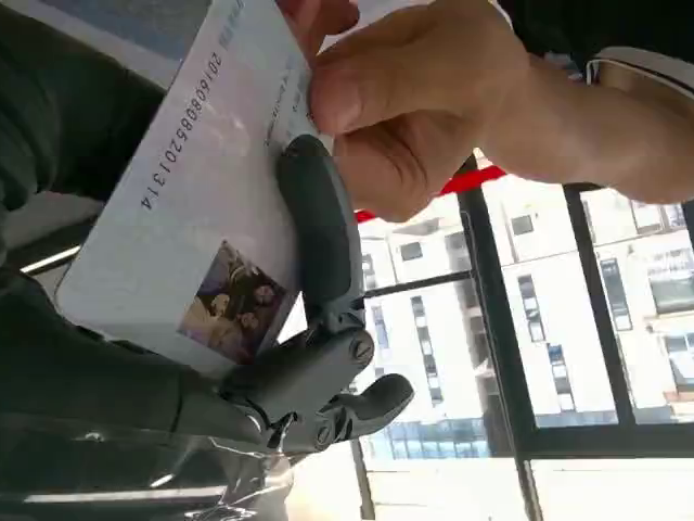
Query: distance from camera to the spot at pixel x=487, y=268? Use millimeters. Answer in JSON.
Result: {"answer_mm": 3446}
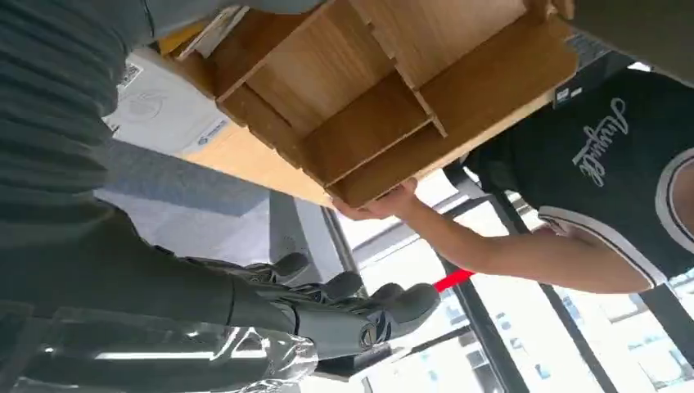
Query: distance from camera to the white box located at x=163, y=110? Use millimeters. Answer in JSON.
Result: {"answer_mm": 271}
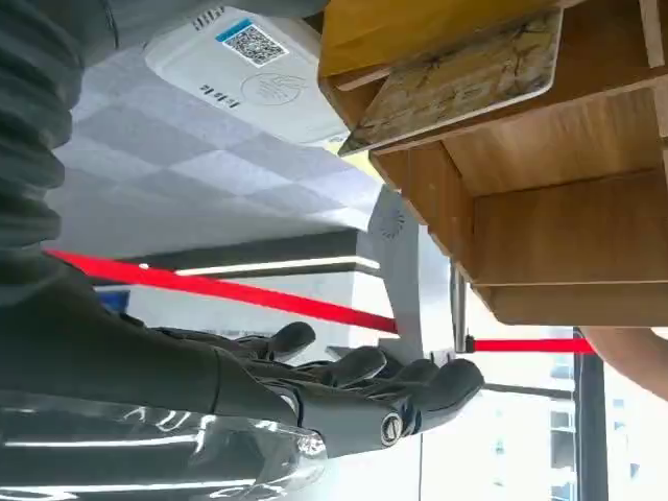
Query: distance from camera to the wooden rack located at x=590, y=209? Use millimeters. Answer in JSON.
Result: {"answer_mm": 212}
